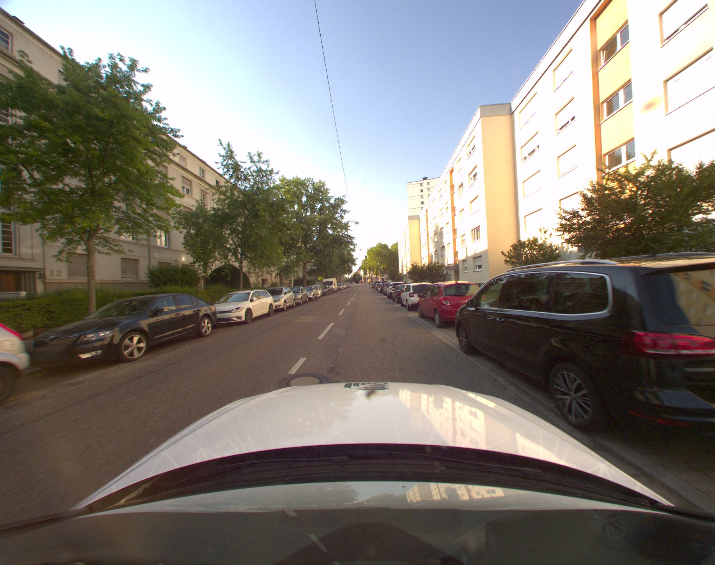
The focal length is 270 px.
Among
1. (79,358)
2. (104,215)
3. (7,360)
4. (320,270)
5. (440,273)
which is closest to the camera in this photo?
(7,360)

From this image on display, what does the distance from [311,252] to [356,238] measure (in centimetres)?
822

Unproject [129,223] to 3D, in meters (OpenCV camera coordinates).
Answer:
(-9.65, -2.33, 11.08)

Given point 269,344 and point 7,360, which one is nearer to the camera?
point 7,360

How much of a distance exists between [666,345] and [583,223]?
8705 millimetres

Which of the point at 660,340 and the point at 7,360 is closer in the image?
the point at 660,340

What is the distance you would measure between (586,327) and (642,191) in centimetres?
953

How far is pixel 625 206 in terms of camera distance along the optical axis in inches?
321

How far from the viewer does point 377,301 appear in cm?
2364

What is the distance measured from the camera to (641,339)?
2210 millimetres

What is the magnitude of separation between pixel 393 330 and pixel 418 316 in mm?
3760

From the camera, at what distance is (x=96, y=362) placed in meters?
5.25

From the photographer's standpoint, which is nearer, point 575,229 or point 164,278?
point 575,229

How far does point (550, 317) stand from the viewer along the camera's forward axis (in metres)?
3.12

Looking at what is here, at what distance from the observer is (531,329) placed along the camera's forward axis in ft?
11.1

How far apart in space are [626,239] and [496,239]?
14.4m

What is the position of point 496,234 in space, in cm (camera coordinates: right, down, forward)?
(1135, -390, 2267)

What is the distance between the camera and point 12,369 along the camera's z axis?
13.0 ft

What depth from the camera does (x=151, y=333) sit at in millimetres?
6333

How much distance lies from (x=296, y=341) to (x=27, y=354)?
4738 mm

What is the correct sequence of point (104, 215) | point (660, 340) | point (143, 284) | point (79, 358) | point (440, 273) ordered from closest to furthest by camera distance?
point (660, 340), point (79, 358), point (104, 215), point (143, 284), point (440, 273)

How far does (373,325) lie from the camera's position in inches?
398

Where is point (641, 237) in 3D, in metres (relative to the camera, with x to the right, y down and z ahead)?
(8.64, -1.31, 8.27)
